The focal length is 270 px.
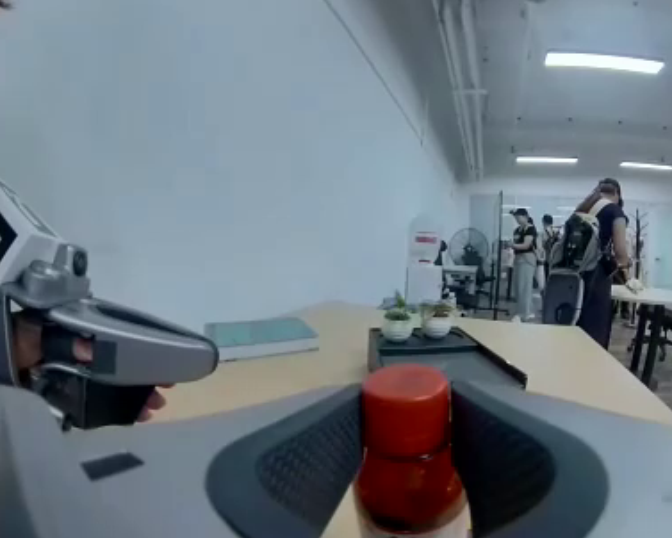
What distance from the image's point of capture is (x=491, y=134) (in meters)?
4.134

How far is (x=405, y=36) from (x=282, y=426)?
298.4cm

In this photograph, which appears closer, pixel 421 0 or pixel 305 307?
pixel 305 307

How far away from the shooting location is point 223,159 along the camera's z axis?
0.763m

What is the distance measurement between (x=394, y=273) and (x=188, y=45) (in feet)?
6.209

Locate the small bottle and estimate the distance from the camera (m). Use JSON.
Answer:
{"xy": [409, 483], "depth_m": 0.093}

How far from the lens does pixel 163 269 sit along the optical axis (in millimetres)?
649

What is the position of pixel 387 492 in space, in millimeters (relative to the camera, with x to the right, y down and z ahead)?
(16, 95, 96)

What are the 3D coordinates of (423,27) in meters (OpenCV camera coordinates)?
(0.775, -2.551, 2.086)

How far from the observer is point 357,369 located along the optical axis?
547 millimetres

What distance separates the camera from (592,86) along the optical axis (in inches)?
84.54

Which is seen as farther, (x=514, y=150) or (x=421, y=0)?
(x=514, y=150)

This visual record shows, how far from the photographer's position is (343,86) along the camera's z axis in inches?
48.66

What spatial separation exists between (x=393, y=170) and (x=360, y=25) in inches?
40.91

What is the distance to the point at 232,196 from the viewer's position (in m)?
0.809

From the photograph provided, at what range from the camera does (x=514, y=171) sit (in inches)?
159.36

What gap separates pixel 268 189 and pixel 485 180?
4799 mm

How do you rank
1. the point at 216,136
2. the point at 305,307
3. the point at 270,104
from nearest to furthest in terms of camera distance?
the point at 216,136
the point at 270,104
the point at 305,307
